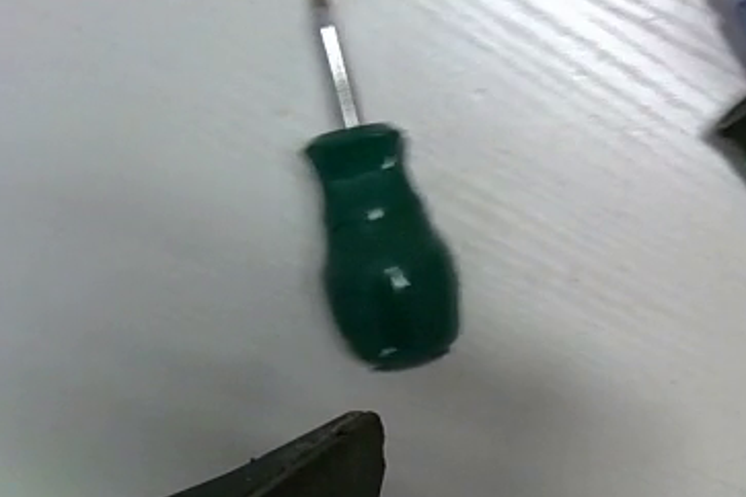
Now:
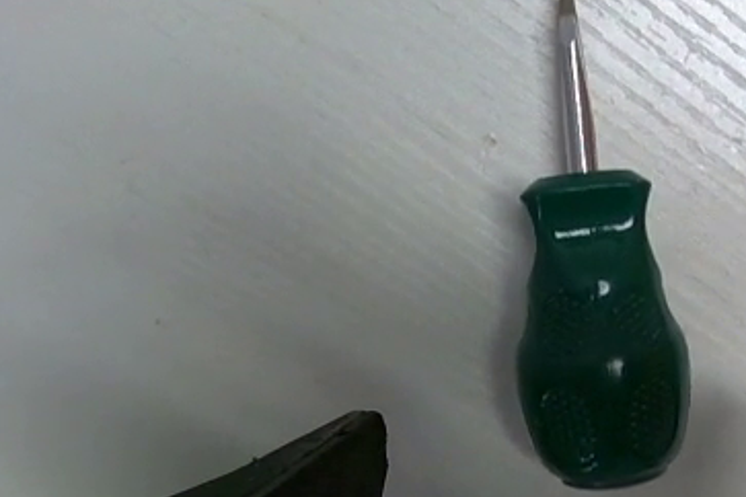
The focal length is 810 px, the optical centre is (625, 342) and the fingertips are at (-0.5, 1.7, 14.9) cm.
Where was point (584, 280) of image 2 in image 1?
[363, 211]
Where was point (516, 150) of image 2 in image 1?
[302, 117]
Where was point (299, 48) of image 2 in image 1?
[111, 54]
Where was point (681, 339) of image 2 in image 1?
[445, 249]
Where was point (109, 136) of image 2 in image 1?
out of view
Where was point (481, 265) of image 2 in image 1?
[290, 211]
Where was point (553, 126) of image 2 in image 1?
[326, 94]
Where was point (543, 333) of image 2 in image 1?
[338, 255]
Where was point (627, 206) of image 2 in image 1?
[386, 150]
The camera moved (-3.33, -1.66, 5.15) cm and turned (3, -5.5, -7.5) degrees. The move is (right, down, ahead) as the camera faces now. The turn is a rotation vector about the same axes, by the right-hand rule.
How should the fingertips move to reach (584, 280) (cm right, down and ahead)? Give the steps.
Match in image 1: (363, 211)
Lens distortion: small
With the camera's turn undone = (363, 211) rotated by (-3, 5.5, 7.5) degrees = (464, 230)
Parallax in x = 464 − 584 = -120 px
Pixels from centre = 464 − 625 = -161 px
Depth = (focal length × move right − pixels from centre × move ahead) ÷ parallax = (810 × (-3.33) − (-161) × 5.15) ÷ (-120) = (-2697.3 − (-829.15)) ÷ (-120) = -1868.15 ÷ (-120) = 15.6 cm
Right of the camera = (x − centre x) × depth ÷ focal length = (584 − 625) × 15.6 ÷ 810 = -0.8 cm
Down from the camera = (y − centre y) × depth ÷ focal length = (280 − 342) × 15.6 ÷ 810 = -1.2 cm
From the fingertips = (right, down, depth) − fingertips = (-0.8, -1.2, 15.6) − (-0.5, 1.7, 14.9) = (-0.3, -2.9, 0.7) cm
Would the fingertips close on that exact spot? no
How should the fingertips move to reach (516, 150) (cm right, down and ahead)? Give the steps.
Match in image 1: (302, 117)
Lens distortion: small
With the camera's turn undone = (302, 117) rotated by (-3, 5.5, 7.5) degrees = (420, 135)
Parallax in x = 420 − 516 = -96 px
Pixels from centre = 420 − 625 = -205 px
Depth = (focal length × move right − pixels from centre × move ahead) ÷ parallax = (810 × (-3.33) − (-205) × 5.15) ÷ (-96) = (-2697.3 − (-1055.75)) ÷ (-96) = -1641.55 ÷ (-96) = 17.1 cm
Right of the camera = (x − centre x) × depth ÷ focal length = (516 − 625) × 17.1 ÷ 810 = -2.3 cm
Down from the camera = (y − centre y) × depth ÷ focal length = (150 − 342) × 17.1 ÷ 810 = -4.1 cm
From the fingertips = (right, down, depth) − fingertips = (-2.3, -4.1, 17.1) − (-0.5, 1.7, 14.9) = (-1.8, -5.8, 2.2) cm
Would the fingertips close on that exact spot? no
